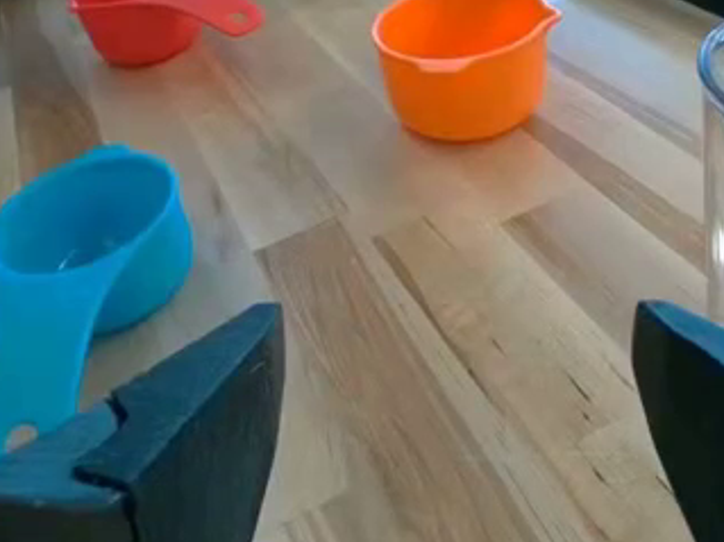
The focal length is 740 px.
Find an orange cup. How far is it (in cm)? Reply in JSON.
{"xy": [461, 32], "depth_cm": 36.6}
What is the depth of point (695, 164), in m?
0.305
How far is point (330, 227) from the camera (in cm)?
30.8
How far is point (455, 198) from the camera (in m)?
0.312
